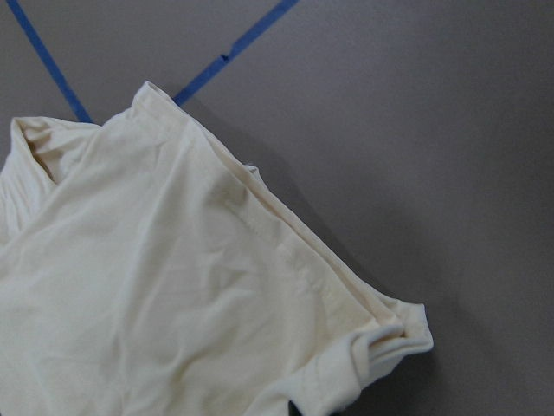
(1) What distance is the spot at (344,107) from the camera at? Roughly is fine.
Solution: 28 cm
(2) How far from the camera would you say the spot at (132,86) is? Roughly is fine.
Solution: 33 cm
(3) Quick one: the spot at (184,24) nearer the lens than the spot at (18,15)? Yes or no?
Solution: Yes
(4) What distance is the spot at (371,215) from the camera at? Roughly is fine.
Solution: 27 cm
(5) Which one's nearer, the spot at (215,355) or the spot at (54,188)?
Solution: The spot at (215,355)
